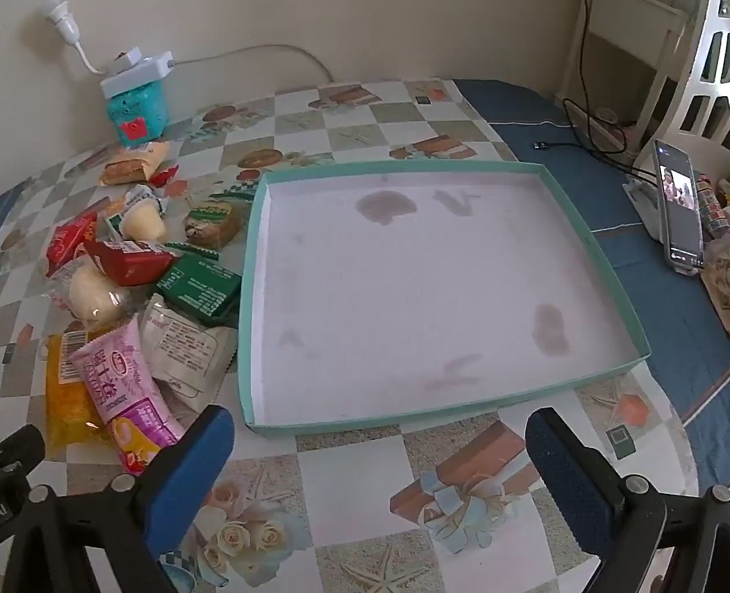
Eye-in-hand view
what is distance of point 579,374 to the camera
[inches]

8.8 in

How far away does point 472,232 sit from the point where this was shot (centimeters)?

30.2 cm

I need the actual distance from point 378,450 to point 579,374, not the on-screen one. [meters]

0.159 m

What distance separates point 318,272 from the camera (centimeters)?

27.5 cm

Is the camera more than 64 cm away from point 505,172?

no

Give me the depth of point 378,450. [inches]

7.9 in

